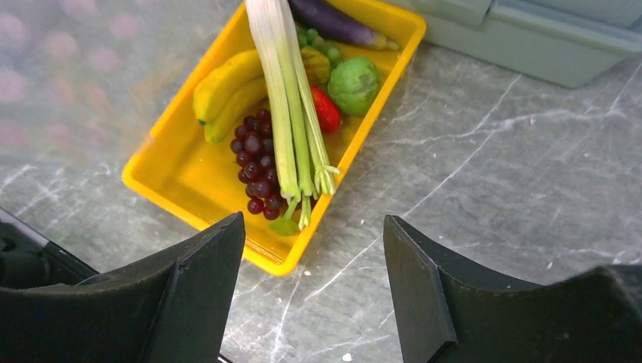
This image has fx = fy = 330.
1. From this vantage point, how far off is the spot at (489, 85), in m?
0.458
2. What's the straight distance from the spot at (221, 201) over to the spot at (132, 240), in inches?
5.2
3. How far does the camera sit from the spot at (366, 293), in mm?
398
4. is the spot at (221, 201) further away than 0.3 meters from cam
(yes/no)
Yes.
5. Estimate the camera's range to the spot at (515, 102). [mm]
447
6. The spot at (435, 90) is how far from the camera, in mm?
463
